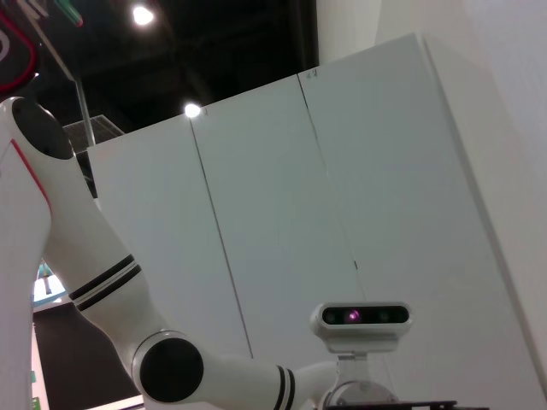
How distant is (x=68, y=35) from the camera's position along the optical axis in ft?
13.432

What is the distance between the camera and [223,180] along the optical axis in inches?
65.30

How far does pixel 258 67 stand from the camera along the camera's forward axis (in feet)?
16.973

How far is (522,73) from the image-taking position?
97.0 centimetres

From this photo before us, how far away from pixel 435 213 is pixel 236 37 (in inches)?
147.14

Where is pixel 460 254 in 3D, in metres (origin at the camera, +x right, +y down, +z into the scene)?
(0.520, 0.139, 1.494)

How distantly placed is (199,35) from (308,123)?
336.3 centimetres

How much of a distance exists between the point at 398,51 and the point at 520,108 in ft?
2.036

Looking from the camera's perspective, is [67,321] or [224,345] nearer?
[224,345]

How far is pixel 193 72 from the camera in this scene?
4.925 metres

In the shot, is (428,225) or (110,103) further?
(110,103)

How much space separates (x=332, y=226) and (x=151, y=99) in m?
3.945

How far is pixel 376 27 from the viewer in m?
2.057

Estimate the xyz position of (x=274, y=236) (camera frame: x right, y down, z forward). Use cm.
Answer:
(-1.4, 9.3, 162.3)

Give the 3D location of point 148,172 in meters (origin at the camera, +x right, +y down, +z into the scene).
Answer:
(-0.428, -0.113, 1.694)

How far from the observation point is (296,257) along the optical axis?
5.269 feet

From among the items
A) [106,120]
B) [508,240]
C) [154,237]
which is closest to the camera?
[508,240]

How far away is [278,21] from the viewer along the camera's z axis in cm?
469.5

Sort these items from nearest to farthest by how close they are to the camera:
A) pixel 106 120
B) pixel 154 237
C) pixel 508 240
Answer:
pixel 508 240 < pixel 154 237 < pixel 106 120

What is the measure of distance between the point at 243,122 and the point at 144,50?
323.7 centimetres

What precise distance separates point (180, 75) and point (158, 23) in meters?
0.680

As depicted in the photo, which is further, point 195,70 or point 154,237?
point 195,70

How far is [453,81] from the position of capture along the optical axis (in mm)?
1372
